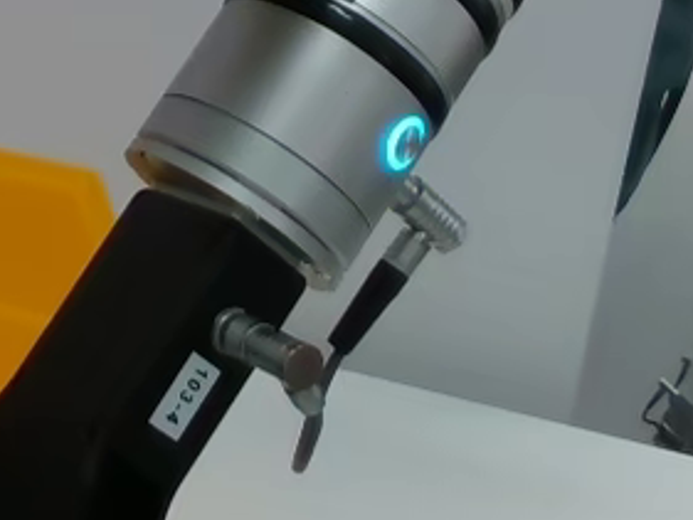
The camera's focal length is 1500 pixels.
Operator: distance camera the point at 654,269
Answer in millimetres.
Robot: 2501 mm
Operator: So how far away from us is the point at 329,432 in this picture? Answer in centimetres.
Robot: 71 cm
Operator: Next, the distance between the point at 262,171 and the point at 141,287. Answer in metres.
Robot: 0.04 m
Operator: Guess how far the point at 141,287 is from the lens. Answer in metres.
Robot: 0.33 m
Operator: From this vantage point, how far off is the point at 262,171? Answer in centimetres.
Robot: 33 cm
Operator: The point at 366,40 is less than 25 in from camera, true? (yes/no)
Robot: yes
